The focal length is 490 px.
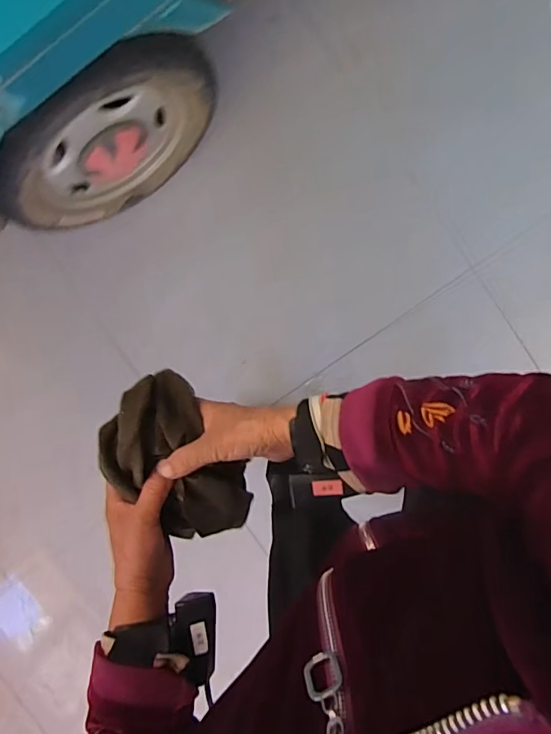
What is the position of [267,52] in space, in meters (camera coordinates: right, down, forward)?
(-0.017, -0.700, 1.120)

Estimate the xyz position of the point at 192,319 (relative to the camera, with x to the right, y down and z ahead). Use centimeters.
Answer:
(-21.3, -12.0, 125.6)

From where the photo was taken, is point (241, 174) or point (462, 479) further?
point (241, 174)

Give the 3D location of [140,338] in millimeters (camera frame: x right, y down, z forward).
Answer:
(-344, -70, 1252)

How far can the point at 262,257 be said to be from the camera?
1.246 meters

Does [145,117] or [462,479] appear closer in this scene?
[462,479]

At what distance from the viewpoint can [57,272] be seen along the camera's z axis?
1212mm

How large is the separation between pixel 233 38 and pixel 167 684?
1.181m

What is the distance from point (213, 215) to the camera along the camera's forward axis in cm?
121.4

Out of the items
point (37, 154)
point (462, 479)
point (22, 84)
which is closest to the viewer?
point (462, 479)

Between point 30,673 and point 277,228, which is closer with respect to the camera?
point 277,228

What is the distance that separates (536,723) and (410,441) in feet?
0.780

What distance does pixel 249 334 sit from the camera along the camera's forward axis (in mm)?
1228

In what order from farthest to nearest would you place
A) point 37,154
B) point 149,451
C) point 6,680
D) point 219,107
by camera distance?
point 6,680, point 219,107, point 37,154, point 149,451

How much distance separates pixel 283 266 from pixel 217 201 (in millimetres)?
222

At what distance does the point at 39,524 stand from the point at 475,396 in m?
1.525

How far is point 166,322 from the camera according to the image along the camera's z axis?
1259 millimetres

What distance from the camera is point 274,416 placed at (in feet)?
1.322

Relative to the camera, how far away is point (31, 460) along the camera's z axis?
1.495 m

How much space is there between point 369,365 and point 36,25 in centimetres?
92.1

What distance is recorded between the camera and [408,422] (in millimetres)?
339

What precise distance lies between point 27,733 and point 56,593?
397 mm

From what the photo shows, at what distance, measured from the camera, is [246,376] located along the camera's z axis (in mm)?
1210
